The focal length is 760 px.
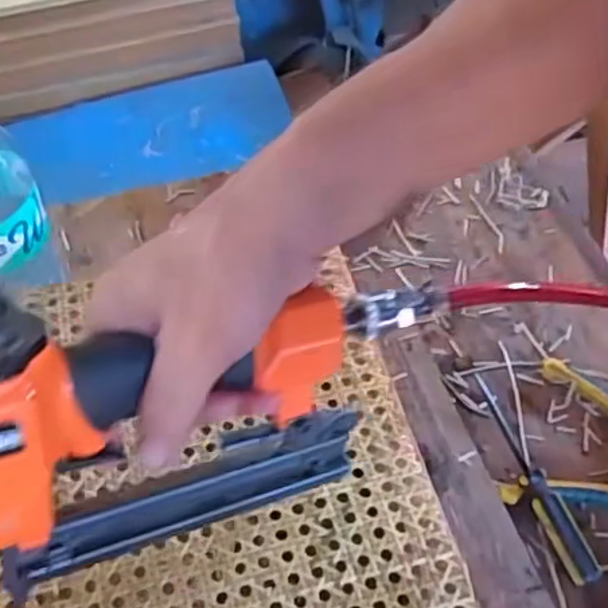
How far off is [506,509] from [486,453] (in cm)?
5.7

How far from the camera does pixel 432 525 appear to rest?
454 mm

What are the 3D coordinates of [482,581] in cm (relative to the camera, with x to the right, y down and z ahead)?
(11.2, 17.5, 47.2)

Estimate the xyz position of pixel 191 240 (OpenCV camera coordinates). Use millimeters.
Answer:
(-47, -26, 315)

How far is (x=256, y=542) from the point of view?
442 millimetres

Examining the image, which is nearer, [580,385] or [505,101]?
[505,101]

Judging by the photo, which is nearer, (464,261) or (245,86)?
(464,261)

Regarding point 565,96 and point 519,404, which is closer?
point 565,96

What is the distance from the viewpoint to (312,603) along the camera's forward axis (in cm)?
42.2

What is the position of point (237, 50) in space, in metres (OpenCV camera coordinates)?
(-0.171, -0.651, 1.957)

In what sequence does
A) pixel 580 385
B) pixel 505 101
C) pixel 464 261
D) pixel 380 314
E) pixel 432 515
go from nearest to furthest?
1. pixel 505 101
2. pixel 380 314
3. pixel 432 515
4. pixel 580 385
5. pixel 464 261

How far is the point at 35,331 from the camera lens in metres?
0.300

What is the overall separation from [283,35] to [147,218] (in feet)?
5.344

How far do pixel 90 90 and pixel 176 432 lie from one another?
1.745 m

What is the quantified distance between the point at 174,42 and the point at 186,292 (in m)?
1.738

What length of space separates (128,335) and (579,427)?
0.437 meters

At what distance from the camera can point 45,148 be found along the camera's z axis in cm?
178.5

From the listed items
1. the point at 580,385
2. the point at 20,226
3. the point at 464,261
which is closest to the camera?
the point at 20,226

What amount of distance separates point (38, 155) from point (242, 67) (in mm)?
555

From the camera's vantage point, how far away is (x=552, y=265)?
2.397ft

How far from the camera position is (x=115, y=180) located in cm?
182.4

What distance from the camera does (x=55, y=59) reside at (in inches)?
70.73

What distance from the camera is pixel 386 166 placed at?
33.4cm
